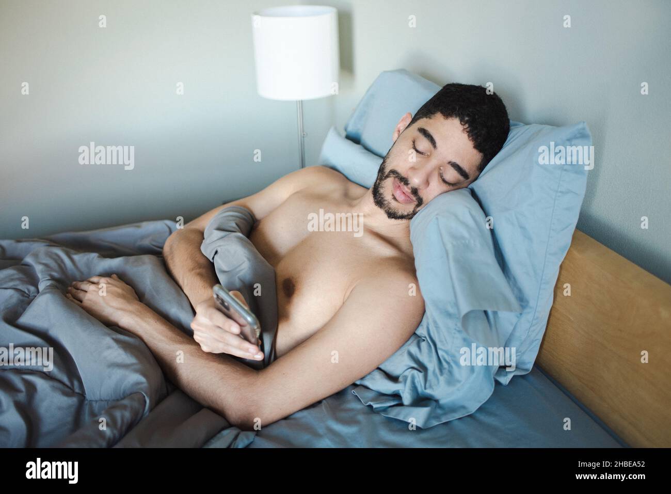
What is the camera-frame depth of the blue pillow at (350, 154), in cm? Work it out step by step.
Edges: (323, 143), (377, 173)
True size parallel to the image plane ≈ 18.9 cm
Size in pixels = √((377 - 323)² + (173 - 143)²) = 62 px
Focal length ≈ 540 px
Depth = focal length · true size / size in pixels = 540 · 18.9 / 62 = 164.6 cm
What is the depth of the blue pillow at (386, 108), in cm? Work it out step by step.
Edges: (416, 74), (359, 143)
True size parallel to the image plane ≈ 27.0 cm
Size in pixels = √((416 - 359)² + (143 - 74)²) = 89 px
Depth = focal length · true size / size in pixels = 540 · 27.0 / 89 = 163.8 cm
